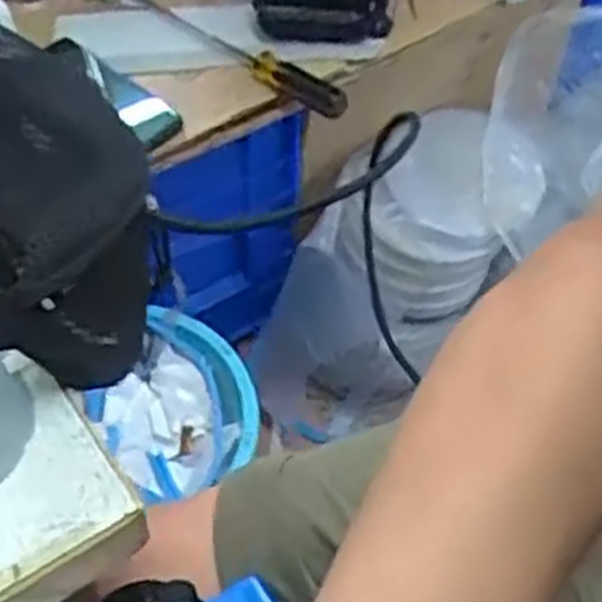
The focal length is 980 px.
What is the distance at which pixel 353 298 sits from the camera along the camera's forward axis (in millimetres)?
1129

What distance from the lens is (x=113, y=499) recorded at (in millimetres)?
408

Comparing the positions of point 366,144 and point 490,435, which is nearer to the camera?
point 490,435

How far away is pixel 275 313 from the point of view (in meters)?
1.20

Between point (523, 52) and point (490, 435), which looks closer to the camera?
point (490, 435)

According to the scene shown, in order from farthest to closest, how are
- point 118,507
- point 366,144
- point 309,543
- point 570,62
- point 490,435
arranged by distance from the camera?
point 570,62
point 366,144
point 309,543
point 118,507
point 490,435

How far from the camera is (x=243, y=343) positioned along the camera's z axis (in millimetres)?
1305

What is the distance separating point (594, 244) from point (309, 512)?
287mm

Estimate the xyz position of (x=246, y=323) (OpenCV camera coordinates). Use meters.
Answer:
(-0.070, 0.029, 1.257)

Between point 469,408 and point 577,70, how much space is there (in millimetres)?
1150

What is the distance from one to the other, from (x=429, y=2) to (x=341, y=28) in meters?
0.10

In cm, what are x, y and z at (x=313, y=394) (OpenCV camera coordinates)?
(1.5, 11.8, 122.4)

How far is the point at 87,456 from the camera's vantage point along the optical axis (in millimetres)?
417

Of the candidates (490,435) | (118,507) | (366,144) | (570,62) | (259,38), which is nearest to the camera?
(490,435)

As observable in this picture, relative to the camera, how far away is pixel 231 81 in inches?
36.81

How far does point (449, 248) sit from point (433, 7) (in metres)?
0.28

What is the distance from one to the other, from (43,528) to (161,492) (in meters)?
0.54

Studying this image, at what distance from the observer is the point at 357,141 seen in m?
1.12

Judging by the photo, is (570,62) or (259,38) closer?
(259,38)

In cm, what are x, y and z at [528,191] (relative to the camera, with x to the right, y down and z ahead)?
(26.9, -13.0, 114.8)

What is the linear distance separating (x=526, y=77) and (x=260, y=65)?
406 mm

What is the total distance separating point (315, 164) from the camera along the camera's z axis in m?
1.08

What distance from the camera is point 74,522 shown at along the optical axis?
40.0cm
